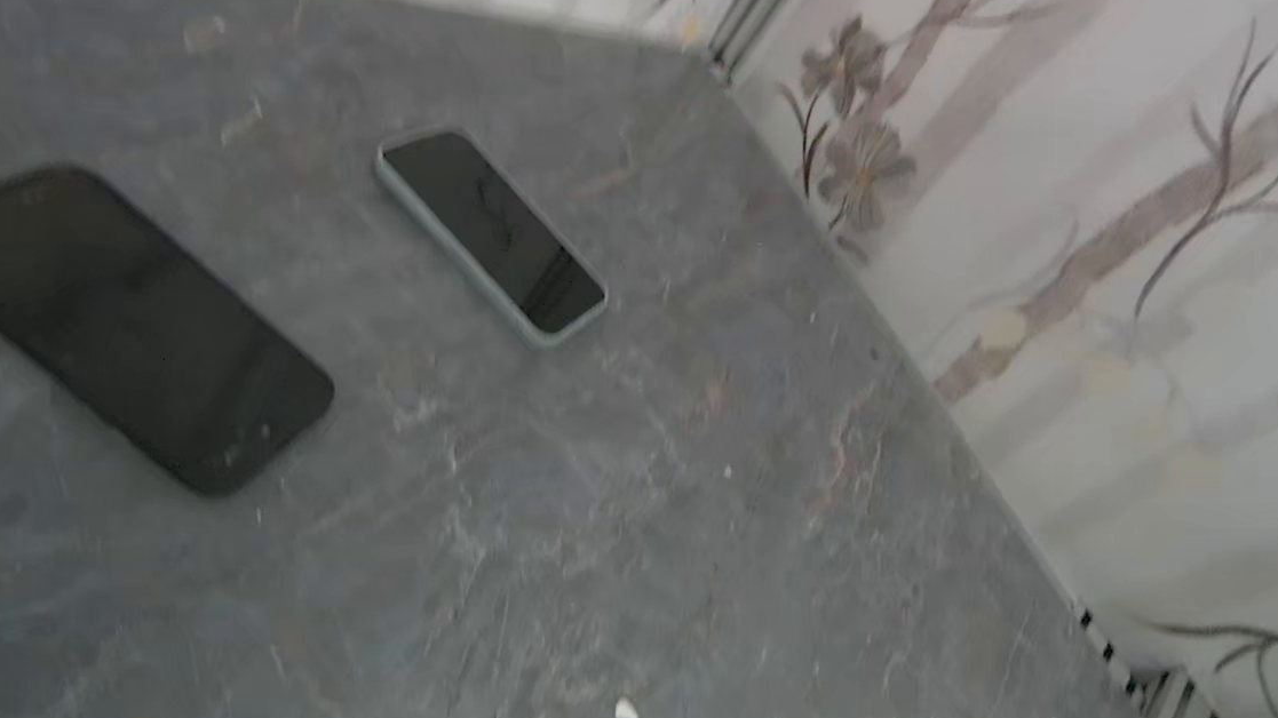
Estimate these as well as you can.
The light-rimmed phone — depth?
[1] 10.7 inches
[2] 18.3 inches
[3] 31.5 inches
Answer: 2
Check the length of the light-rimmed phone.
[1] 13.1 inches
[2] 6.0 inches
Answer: 2
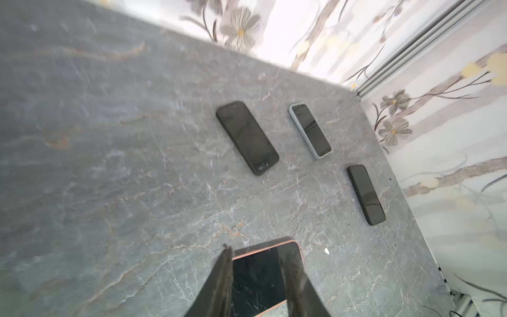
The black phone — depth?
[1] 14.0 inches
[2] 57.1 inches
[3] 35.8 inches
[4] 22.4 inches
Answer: 1
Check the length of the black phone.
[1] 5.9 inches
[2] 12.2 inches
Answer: 1
